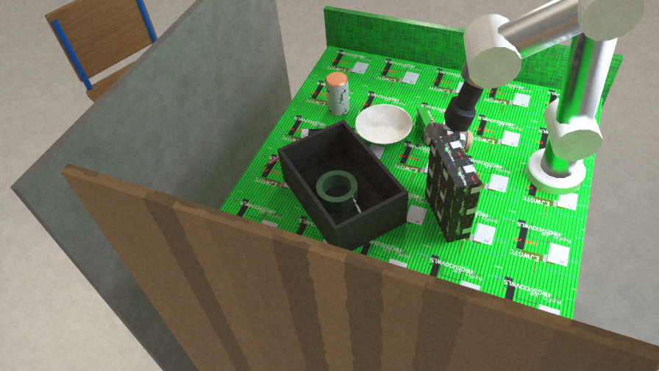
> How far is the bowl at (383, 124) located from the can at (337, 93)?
0.16 metres.
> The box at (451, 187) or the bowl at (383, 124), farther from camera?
The bowl.
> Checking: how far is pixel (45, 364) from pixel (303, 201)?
1.46 metres.
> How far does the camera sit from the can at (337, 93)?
1.54 metres.
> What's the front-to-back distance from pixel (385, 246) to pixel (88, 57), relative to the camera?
1.10 metres.
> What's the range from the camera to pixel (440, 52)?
1.70 metres.
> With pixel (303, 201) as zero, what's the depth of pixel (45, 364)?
0.75 metres.
